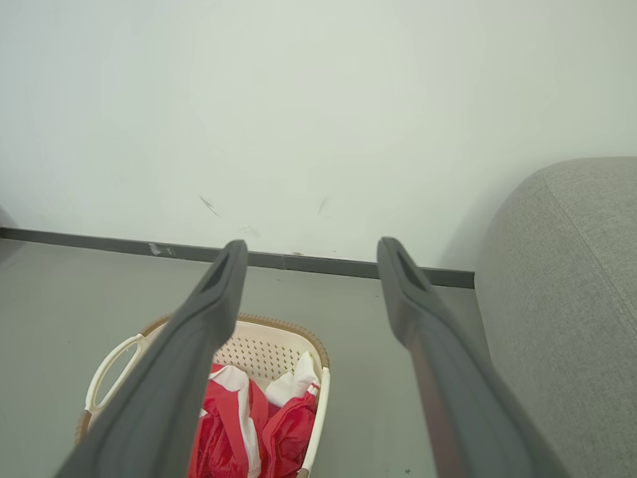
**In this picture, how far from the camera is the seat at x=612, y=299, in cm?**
Somewhere near 27.7 cm.

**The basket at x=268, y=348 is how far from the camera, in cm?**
Somewhere near 51.3 cm.

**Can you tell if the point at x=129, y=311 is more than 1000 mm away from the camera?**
Nope

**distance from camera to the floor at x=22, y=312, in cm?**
Looks like 71.6 cm.

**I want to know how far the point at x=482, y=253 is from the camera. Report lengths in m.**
That's 0.561 m.

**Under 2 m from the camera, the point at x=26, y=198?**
Yep

